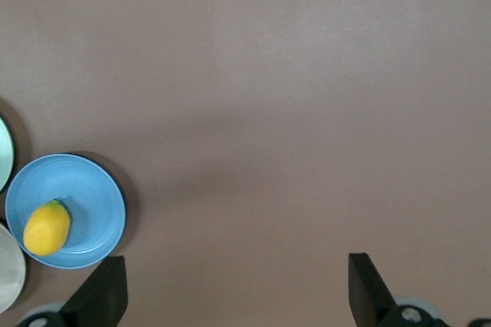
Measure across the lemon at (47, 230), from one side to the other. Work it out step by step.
Real size ≈ 7.0 cm
Opposite edges: (31, 214), (62, 245)
Size in pixels = √((62 - 31)² + (245 - 214)²) = 44 px
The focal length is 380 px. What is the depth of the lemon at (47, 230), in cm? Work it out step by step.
Distance = focal length × real size / size in pixels = 380 × 7.0 / 44 = 60.5 cm
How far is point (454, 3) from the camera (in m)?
0.599
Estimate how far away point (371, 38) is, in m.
0.608
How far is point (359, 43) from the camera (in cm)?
60.9
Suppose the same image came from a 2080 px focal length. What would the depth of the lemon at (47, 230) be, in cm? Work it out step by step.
Distance = focal length × real size / size in pixels = 2080 × 7.0 / 44 = 330.9 cm
